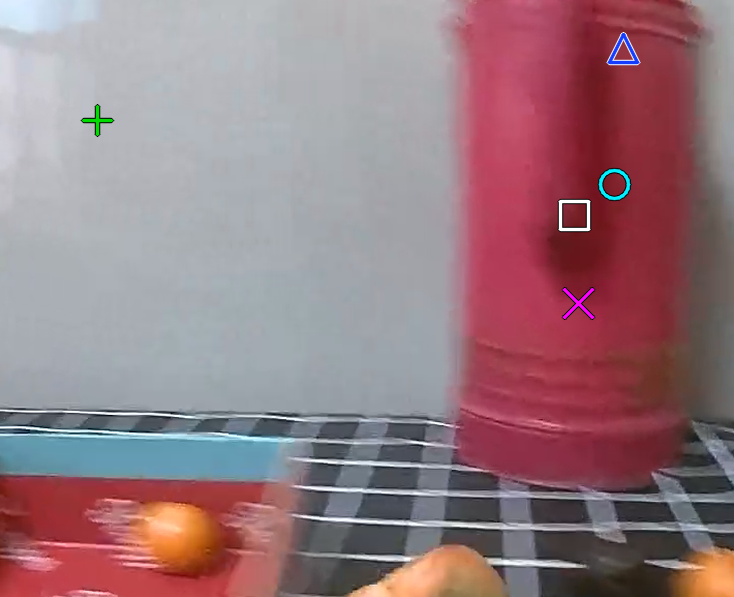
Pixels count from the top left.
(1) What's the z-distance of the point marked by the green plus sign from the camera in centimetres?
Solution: About 58.7 centimeters
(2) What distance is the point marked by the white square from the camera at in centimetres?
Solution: About 37.0 centimeters
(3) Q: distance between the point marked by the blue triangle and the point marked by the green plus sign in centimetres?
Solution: About 40.5 centimeters
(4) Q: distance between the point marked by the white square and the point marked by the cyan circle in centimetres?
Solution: About 3.8 centimeters
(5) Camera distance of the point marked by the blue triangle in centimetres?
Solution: About 37.8 centimeters
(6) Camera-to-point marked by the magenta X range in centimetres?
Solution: About 40.3 centimeters
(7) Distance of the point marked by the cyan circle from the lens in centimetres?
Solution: About 38.9 centimeters
